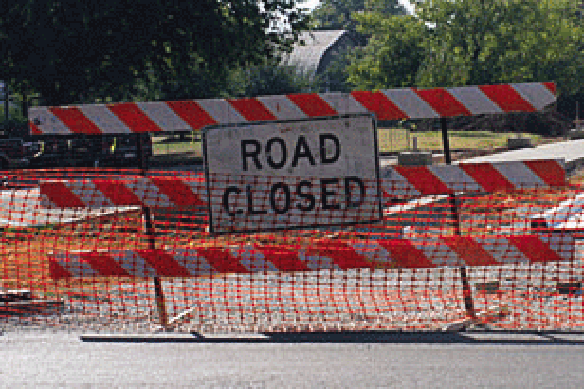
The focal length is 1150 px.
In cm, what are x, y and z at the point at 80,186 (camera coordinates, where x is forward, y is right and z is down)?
(909, -162, -6)

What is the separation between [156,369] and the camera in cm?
749

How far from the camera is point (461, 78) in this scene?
191ft

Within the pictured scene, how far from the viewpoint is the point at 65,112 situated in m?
9.33

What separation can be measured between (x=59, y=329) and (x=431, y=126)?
2122 inches

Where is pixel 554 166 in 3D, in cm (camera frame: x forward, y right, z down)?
(831, 193, -21)

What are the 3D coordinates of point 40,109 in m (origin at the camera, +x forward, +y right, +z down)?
(9.53, -2.02, -0.70)

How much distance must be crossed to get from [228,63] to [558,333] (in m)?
39.0

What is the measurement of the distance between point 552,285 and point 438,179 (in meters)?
2.38

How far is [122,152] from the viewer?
43.7 meters

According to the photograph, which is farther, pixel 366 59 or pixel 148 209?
pixel 366 59

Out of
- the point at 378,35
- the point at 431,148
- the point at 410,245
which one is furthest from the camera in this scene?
the point at 378,35

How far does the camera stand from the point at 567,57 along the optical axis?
74.1 meters

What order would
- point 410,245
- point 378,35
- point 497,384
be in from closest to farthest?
point 497,384 → point 410,245 → point 378,35

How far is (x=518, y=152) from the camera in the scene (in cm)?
3694

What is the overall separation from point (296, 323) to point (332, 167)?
4.01 feet

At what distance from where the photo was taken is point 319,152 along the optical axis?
8720mm

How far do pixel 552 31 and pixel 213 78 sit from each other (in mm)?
22800

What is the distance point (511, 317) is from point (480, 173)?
4.24 ft

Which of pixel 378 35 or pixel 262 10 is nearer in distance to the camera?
pixel 262 10

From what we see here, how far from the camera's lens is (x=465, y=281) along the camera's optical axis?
896 cm

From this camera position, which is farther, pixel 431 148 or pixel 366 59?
pixel 366 59

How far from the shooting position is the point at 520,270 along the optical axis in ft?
36.4
